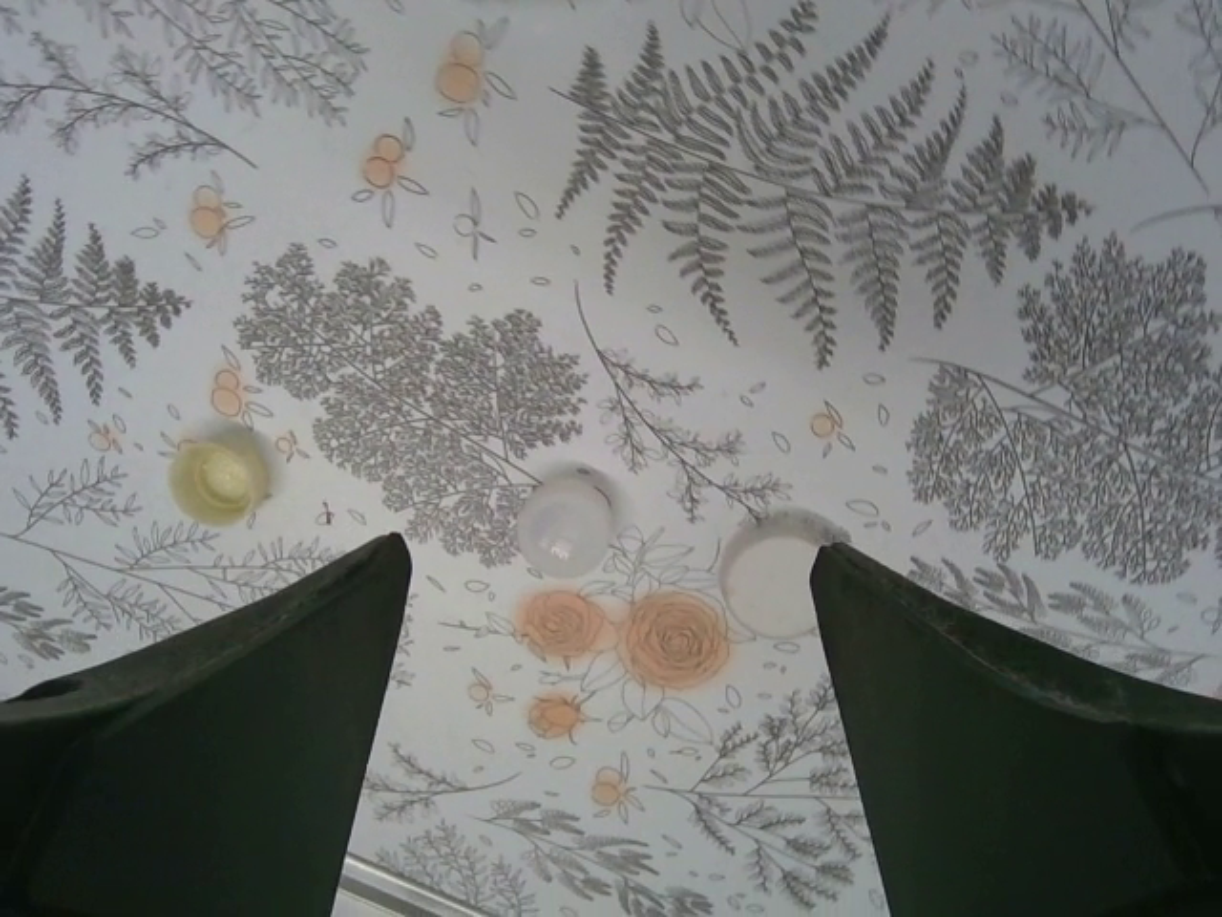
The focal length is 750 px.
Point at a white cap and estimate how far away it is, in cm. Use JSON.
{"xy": [779, 574], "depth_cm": 24.3}
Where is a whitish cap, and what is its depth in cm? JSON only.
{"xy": [568, 522], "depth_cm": 25.0}
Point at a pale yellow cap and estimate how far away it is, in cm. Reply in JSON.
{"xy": [220, 474], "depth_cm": 25.3}
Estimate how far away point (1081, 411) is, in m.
0.24
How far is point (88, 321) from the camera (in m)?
0.26
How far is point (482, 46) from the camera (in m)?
0.22
